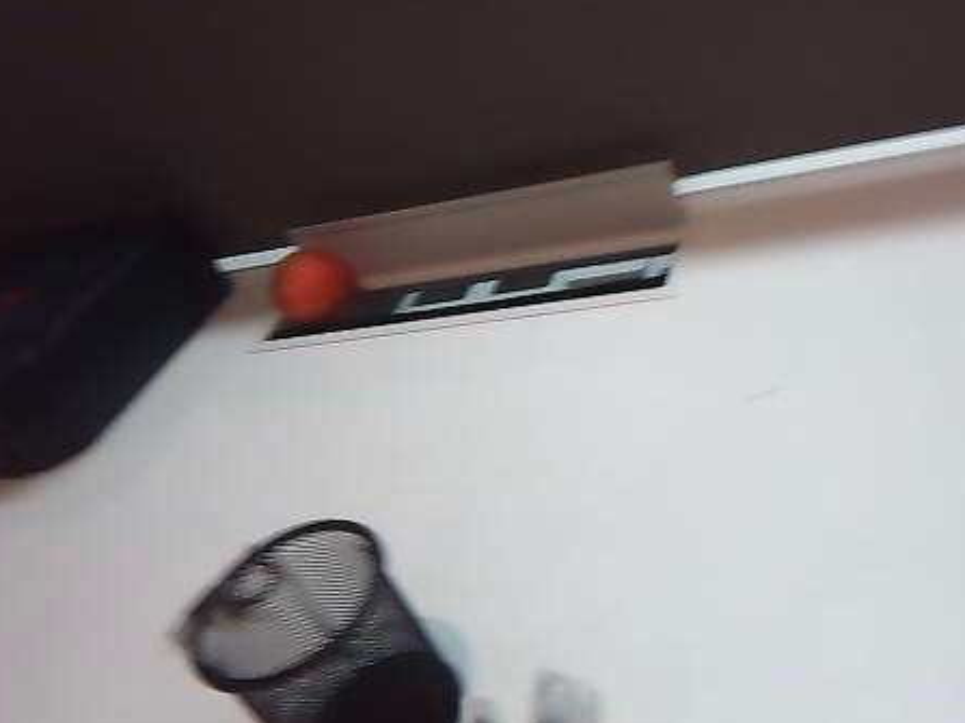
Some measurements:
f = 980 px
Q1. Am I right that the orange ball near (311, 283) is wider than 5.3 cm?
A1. Yes

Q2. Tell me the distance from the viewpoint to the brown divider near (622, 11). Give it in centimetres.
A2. 72.2 cm

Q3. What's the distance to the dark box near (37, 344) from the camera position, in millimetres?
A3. 774 mm

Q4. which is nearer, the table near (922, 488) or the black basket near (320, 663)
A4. The black basket

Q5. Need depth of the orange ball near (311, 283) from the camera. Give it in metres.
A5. 0.838 m

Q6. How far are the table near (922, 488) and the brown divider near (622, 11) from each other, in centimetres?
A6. 42.0 cm

